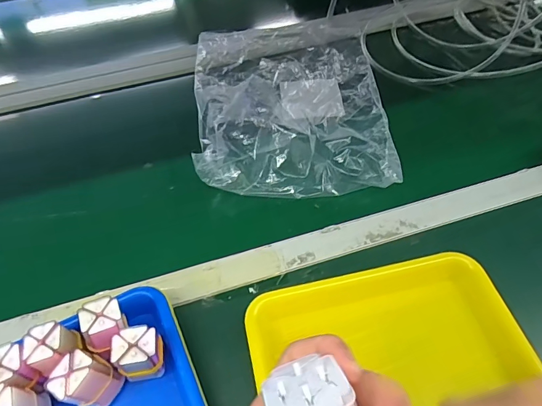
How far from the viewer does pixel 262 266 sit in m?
0.445

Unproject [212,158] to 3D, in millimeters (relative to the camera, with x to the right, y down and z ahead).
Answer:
(-75, -57, 493)

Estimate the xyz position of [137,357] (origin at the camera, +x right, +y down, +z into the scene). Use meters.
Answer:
(-0.111, 0.128, 0.319)

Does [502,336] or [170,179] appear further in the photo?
[170,179]

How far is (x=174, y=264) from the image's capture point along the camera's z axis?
0.469 metres

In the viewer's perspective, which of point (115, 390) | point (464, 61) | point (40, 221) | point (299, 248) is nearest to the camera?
point (115, 390)

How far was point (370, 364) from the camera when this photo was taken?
387 millimetres

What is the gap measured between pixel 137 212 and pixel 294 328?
0.262m

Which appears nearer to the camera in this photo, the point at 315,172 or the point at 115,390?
the point at 115,390

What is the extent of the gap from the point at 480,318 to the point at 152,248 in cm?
37.7

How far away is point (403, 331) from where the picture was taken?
0.397 metres

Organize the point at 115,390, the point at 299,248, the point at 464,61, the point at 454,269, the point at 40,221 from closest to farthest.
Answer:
the point at 115,390 < the point at 454,269 < the point at 299,248 < the point at 40,221 < the point at 464,61

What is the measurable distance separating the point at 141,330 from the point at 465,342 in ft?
1.021

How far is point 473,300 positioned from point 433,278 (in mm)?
42

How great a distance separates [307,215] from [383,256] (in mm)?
106

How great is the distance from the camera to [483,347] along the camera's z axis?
1.235 ft

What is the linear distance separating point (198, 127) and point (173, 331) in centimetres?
33.4

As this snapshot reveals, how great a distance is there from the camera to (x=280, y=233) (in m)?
0.488

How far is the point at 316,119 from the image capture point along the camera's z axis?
0.559 metres

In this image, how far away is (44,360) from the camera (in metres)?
0.321

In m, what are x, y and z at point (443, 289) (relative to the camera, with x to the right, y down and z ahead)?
(0.181, 0.091, 0.404)

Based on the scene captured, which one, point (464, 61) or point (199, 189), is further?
point (464, 61)

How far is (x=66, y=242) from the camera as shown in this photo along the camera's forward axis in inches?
19.45
